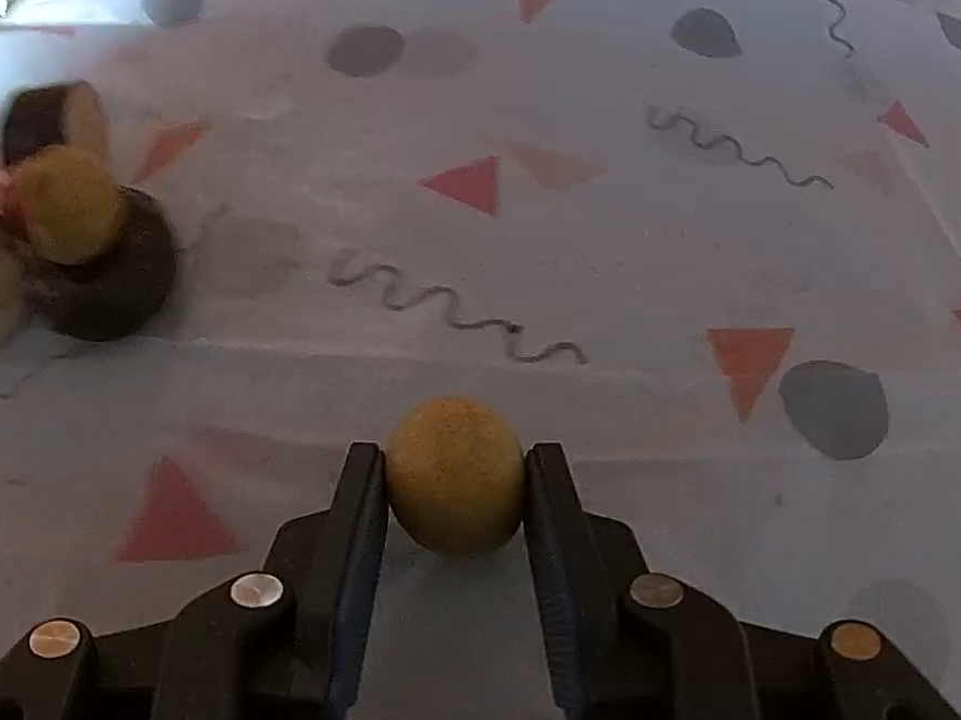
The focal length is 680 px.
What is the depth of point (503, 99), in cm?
22.8
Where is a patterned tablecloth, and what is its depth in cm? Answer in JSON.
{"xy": [688, 199], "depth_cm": 19.5}
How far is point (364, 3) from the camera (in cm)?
25.8
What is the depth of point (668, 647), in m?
0.068
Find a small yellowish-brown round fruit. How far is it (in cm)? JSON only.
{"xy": [455, 488], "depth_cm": 10.9}
